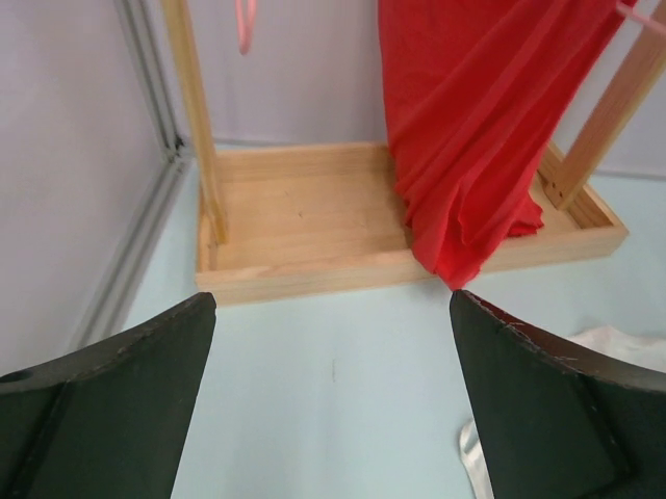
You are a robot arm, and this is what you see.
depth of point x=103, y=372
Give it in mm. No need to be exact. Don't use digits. seventy-nine millimetres
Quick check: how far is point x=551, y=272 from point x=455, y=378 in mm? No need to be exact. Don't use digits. two hundred twenty-seven millimetres
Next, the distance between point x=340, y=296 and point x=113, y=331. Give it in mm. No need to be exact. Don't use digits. two hundred sixty-nine millimetres
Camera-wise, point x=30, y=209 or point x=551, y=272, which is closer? point x=30, y=209
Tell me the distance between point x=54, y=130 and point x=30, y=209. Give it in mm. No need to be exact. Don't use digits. ninety-three millimetres
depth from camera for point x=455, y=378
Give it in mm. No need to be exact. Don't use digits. four hundred fifty millimetres
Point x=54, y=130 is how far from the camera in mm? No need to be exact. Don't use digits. four hundred forty millimetres
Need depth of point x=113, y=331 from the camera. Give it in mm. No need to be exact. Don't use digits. four hundred sixty-seven millimetres
